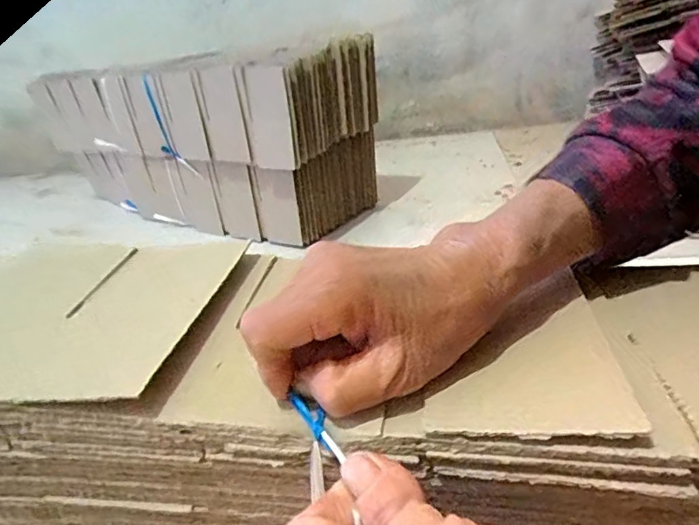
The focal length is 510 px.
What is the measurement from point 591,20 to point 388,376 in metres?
1.54

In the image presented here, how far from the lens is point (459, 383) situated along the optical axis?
0.22 meters

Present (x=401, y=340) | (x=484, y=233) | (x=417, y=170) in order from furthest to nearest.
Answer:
(x=417, y=170) > (x=484, y=233) > (x=401, y=340)

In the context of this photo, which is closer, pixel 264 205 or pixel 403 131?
pixel 264 205

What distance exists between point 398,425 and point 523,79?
4.706 ft

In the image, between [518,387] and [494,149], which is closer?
[518,387]

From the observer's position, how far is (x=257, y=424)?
0.693 feet

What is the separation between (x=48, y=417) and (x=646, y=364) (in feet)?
0.87

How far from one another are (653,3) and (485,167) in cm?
45.6

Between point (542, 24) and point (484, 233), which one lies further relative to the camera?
point (542, 24)

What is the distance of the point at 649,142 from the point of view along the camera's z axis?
0.25 meters

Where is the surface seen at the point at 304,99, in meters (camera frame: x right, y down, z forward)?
(-0.069, -0.247, 0.777)

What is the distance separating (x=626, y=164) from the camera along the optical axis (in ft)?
0.83

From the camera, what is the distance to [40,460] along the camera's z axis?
0.800 ft

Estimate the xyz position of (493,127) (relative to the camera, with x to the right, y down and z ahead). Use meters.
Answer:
(0.411, -0.386, 1.461)

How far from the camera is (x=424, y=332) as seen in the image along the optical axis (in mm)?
204

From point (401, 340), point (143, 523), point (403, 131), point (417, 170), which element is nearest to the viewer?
point (401, 340)

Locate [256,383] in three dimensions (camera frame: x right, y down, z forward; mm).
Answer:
(-42, 55, 231)

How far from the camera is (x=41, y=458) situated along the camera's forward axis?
24.3 centimetres

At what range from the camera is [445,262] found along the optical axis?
0.21 metres

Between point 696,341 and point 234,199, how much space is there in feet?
2.73

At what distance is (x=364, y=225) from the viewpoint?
38.24 inches

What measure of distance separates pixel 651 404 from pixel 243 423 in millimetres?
166
